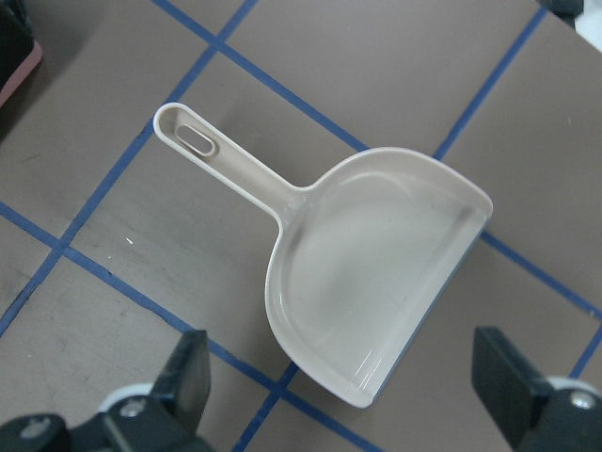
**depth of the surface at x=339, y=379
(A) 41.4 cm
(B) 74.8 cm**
A

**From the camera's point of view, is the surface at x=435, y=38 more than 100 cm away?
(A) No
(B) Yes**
A

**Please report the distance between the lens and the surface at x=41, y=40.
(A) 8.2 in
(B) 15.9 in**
B

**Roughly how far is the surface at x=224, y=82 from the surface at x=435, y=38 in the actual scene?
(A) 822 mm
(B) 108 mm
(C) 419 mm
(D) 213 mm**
D

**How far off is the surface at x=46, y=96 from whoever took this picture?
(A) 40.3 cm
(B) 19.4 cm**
A

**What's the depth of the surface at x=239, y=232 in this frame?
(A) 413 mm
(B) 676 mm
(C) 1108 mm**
A

